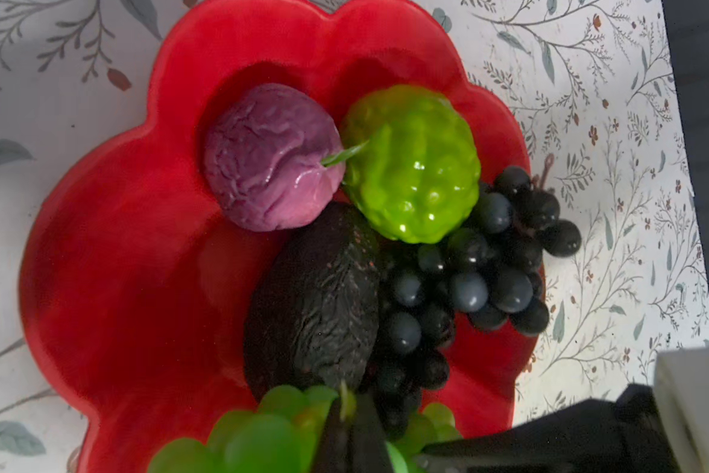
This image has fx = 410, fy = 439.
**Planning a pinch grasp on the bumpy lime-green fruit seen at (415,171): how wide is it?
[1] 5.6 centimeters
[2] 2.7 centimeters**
[1] 5.6 centimeters

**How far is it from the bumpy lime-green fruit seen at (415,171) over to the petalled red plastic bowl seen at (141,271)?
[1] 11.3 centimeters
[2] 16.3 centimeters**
[1] 11.3 centimeters

